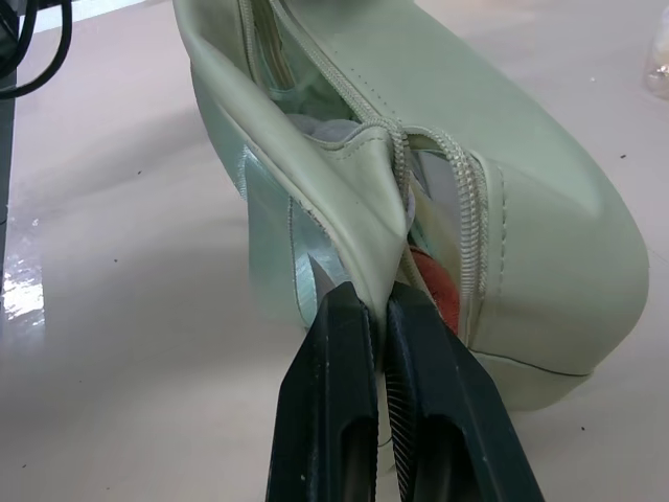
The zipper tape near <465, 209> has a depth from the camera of 0.090 meters.
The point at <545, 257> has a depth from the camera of 0.095 meters.
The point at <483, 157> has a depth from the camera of 0.092 meters.
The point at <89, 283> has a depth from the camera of 0.276 meters.
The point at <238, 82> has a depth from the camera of 0.110 meters.
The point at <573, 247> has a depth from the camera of 0.096 meters.
